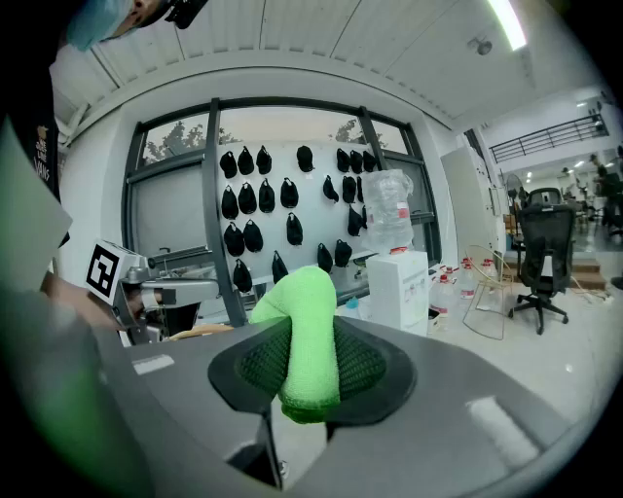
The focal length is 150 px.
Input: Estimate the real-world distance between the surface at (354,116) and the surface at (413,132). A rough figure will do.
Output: 1.0 m
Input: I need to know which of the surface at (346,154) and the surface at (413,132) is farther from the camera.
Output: the surface at (413,132)
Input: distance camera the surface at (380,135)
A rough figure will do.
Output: 1.6 m
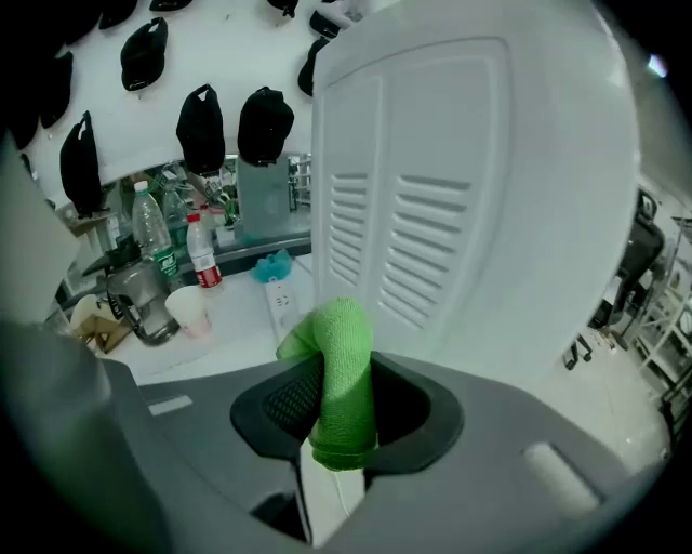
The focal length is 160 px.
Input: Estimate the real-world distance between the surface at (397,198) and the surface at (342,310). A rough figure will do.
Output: 0.1 m
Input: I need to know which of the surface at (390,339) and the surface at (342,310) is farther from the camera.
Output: the surface at (390,339)
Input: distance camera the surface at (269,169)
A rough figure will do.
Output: 0.5 m
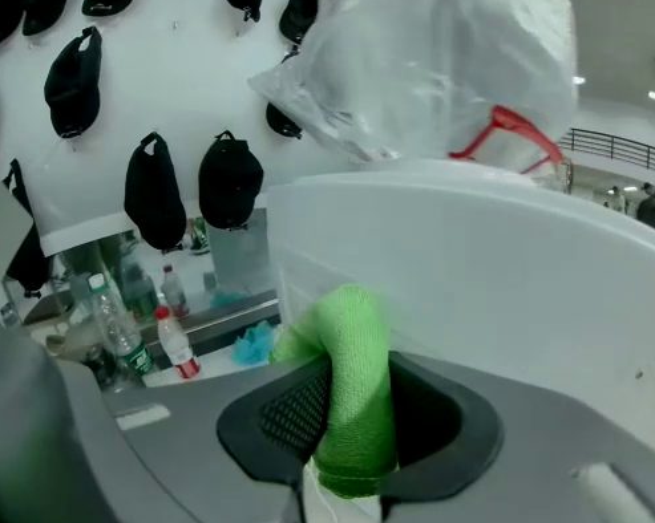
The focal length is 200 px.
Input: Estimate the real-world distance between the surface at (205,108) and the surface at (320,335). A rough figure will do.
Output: 0.6 m
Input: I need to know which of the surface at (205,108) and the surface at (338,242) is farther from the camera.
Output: the surface at (205,108)
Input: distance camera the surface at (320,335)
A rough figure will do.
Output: 0.1 m
